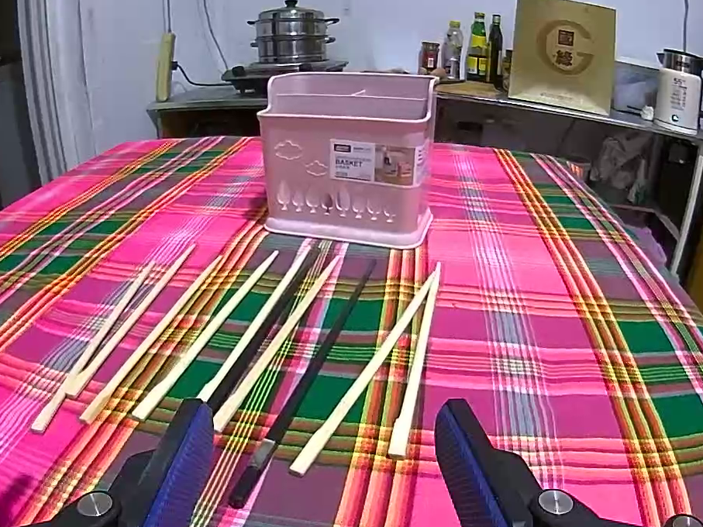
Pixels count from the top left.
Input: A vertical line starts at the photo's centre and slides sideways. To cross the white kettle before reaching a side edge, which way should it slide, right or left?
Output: right
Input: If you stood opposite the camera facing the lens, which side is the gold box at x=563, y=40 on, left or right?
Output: left
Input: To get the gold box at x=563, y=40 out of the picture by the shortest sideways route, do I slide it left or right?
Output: right
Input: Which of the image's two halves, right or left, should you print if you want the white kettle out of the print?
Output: left
